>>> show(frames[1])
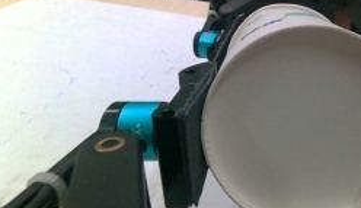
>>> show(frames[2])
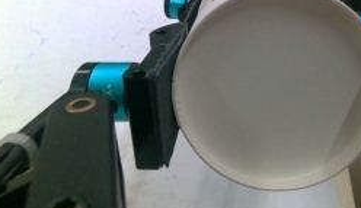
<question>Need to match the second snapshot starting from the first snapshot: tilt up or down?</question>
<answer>down</answer>
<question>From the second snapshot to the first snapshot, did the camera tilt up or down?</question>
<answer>up</answer>
